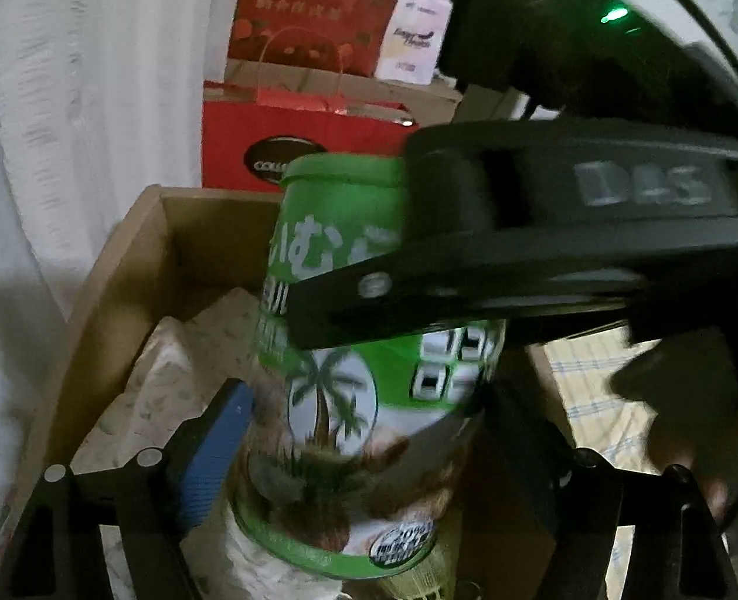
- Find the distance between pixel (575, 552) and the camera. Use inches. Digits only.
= 1.9
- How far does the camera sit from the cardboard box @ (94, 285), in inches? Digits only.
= 5.9
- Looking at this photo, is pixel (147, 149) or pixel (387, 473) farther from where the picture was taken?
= pixel (147, 149)
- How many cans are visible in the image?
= There is one can visible.
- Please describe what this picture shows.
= A black gripper is positioned around a green can bearing a palm tree picture above an open cardboard box, with red packaging and white curtain-like fabric in the background.
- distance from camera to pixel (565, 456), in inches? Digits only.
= 2.9
